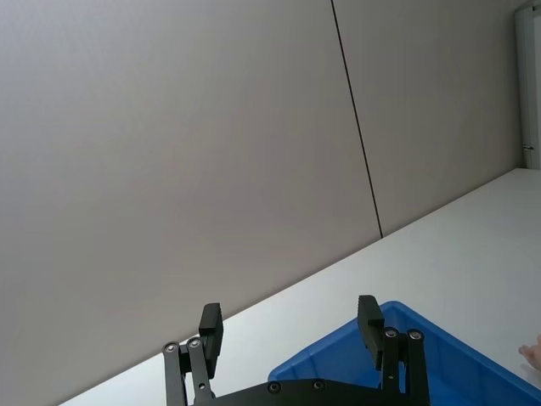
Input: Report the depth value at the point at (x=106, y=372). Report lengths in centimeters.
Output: 51.7 cm
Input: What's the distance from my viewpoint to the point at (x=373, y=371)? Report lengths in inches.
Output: 14.9 in
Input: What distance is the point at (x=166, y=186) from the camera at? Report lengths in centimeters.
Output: 50.3 cm
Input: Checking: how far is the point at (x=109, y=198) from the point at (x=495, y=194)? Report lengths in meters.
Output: 0.743 m
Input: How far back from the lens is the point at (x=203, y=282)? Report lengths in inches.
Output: 21.7 in
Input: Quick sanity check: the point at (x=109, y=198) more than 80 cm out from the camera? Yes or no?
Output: No
